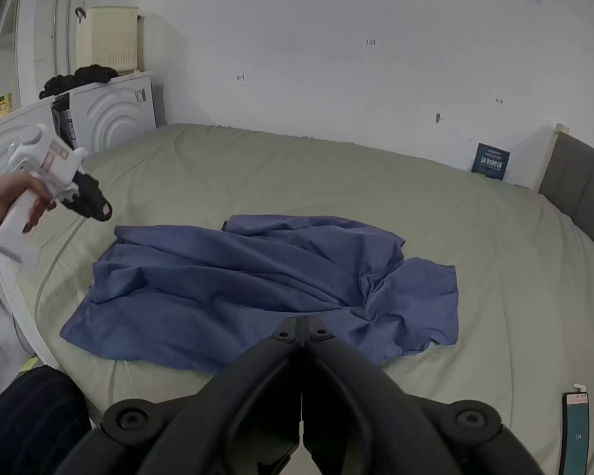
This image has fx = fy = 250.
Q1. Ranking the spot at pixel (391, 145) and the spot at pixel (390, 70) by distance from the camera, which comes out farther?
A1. spot at pixel (391, 145)

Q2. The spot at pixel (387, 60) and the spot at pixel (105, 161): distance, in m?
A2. 1.250

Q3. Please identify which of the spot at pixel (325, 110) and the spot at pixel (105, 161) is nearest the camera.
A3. spot at pixel (105, 161)

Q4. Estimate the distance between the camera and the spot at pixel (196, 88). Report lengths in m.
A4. 1.196

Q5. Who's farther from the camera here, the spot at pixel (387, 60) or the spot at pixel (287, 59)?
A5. spot at pixel (287, 59)

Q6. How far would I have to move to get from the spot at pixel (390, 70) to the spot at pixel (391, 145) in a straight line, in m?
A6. 0.346

